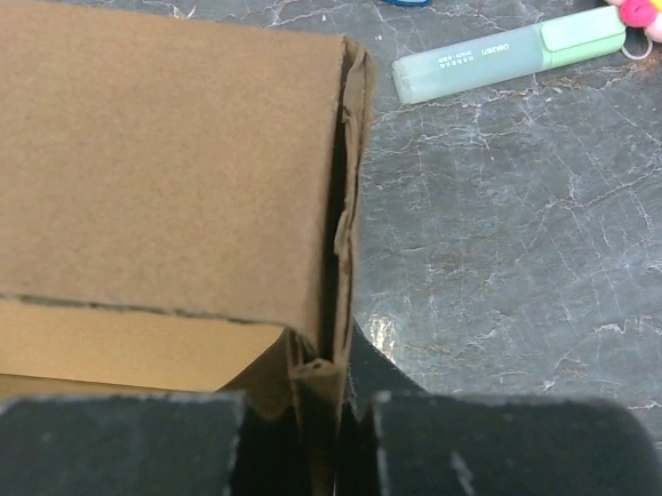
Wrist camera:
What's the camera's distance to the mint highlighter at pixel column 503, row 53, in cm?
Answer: about 21.8 centimetres
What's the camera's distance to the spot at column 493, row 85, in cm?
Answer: about 23.1 centimetres
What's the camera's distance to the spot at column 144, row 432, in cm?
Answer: about 3.2 centimetres
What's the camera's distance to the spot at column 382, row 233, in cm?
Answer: about 22.4 centimetres
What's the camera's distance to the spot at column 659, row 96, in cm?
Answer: about 23.3 centimetres
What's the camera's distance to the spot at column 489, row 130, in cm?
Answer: about 22.9 centimetres
